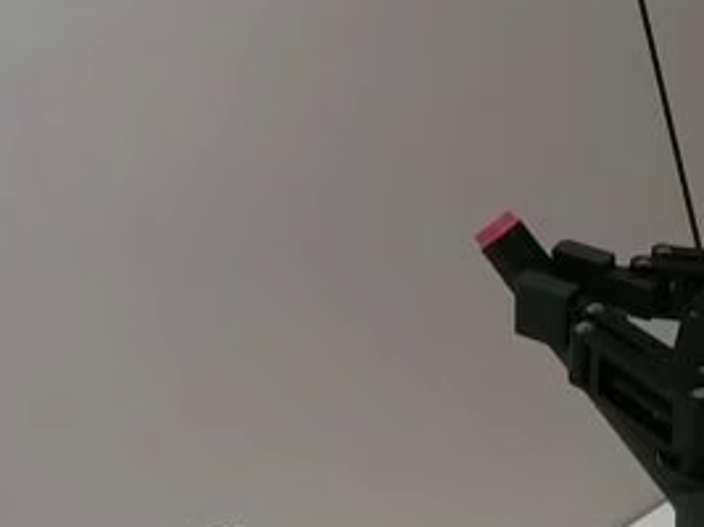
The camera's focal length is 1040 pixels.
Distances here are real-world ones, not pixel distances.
(1) Kindly provide the distance between point (278, 119) and point (473, 209). Round it.
Solution: As the crow flies, point (278, 119) to point (473, 209) is 0.11 meters.
(2) Kindly provide the distance between point (317, 283) and point (83, 359). Round it.
Solution: As the crow flies, point (317, 283) to point (83, 359) is 0.11 meters.
(3) Kindly provide the distance between point (420, 296) and point (512, 117). Round it.
Solution: As the crow flies, point (420, 296) to point (512, 117) is 0.10 meters.
